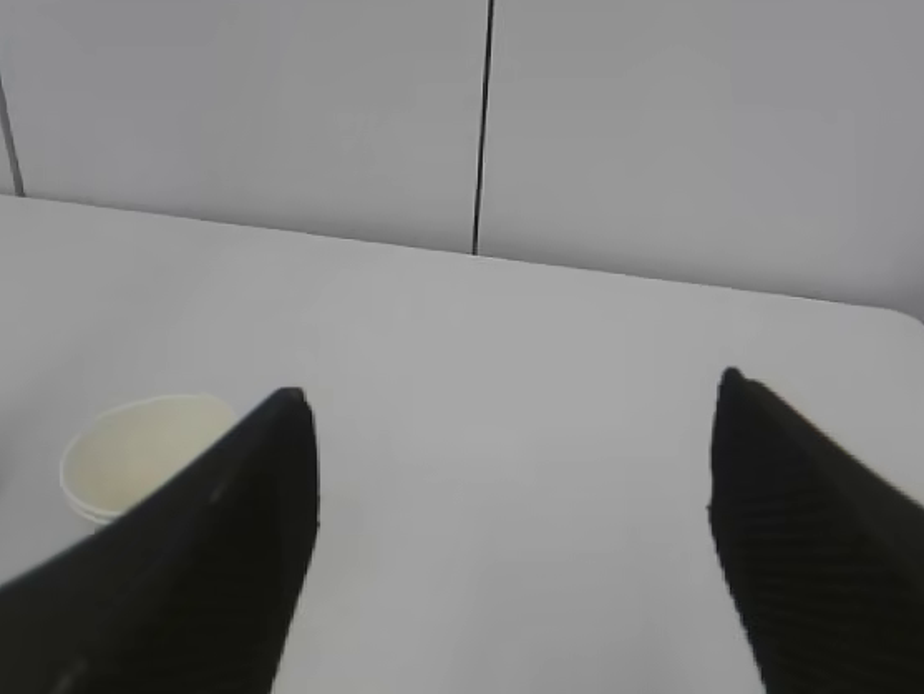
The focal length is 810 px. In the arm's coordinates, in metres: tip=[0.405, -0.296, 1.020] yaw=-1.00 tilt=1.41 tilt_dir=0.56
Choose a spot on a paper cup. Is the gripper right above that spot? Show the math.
Paper cup: pixel (136, 454)
Going straight down, the gripper lands: below the image
Gap right in the image ≈ -0.145 m
Gap up in the image ≈ 0.178 m
Image right, in the arm's axes = (cos(yaw), sin(yaw)) = (cos(-1.00), sin(-1.00)) = (0.540, -0.841)
Image up, in the arm's axes = (-sin(yaw), cos(yaw)) = (0.841, 0.540)
Move = gap right × image right + gap up × image up = -0.145 × (0.540, -0.841) + 0.178 × (0.841, 0.540) = (0.071, 0.218) m
New position = tip + move = (0.405, -0.296) + (0.071, 0.218) = (0.476, -0.078) m
Length of the move = √(0.071² + 0.218²) = 0.229 m
Lined up (within 0.02 m)? 0.229 ≥ 0.02, so no
